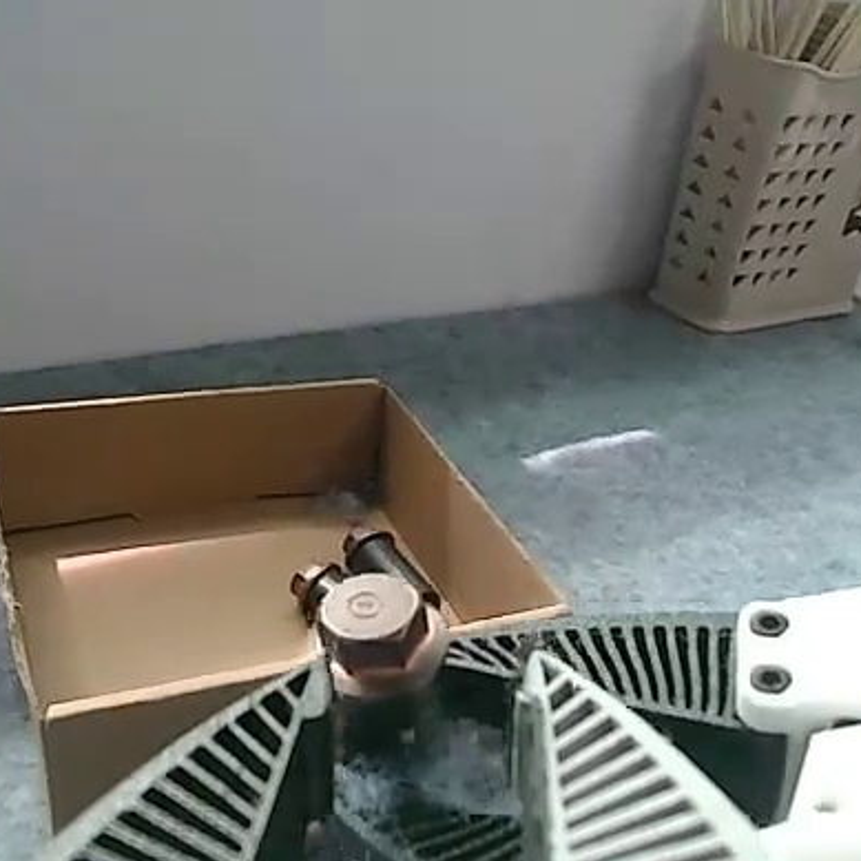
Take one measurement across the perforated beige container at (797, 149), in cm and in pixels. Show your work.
Real size ≈ 15.2 cm
Edges: (760, 325), (822, 74)
Apparent size = √((822 − 760)² + (325 − 74)²) = 259 px
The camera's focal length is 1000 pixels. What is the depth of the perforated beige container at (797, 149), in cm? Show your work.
Depth = focal length × real size / apparent size = 1000 × 15.2 / 259 = 58.7 cm
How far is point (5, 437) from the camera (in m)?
0.353
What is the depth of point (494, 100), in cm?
53.4
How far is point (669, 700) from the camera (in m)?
0.153
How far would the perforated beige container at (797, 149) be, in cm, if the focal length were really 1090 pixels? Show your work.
Depth = focal length × real size / apparent size = 1090 × 15.2 / 259 = 64.0 cm
